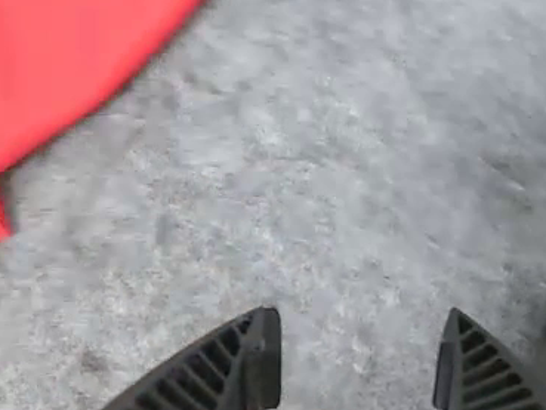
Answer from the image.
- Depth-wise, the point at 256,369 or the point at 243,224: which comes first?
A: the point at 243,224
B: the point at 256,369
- B
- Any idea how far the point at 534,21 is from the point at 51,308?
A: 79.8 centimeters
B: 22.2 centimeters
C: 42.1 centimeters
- B
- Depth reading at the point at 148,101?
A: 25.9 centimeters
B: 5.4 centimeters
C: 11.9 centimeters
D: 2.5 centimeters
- A
